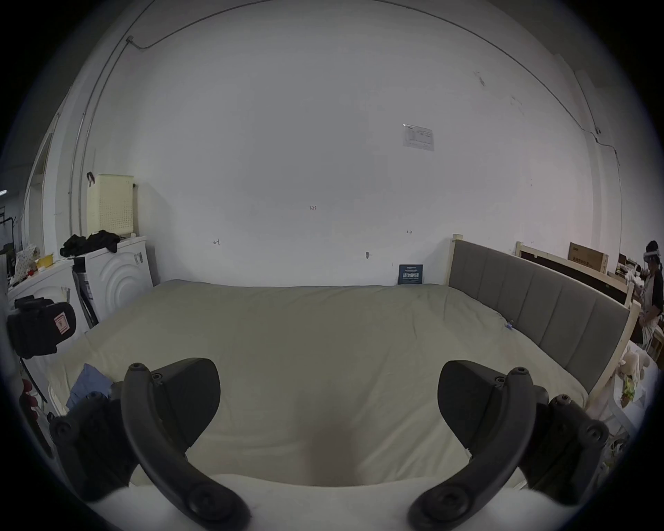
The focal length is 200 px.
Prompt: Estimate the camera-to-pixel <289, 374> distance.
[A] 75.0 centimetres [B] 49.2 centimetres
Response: B

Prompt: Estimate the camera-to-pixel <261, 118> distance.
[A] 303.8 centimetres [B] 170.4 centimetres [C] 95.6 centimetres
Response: C

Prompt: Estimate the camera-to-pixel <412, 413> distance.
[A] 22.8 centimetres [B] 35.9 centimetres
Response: B

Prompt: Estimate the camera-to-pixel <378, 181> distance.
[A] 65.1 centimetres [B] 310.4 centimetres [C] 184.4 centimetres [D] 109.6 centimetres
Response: D

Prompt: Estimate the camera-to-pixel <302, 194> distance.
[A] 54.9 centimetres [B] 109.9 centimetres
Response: B

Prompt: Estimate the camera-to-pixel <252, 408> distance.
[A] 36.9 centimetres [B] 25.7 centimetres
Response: A

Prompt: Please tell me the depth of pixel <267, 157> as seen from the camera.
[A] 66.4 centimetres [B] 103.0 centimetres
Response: B

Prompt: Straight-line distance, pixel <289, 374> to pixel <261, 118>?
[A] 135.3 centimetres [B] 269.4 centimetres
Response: A

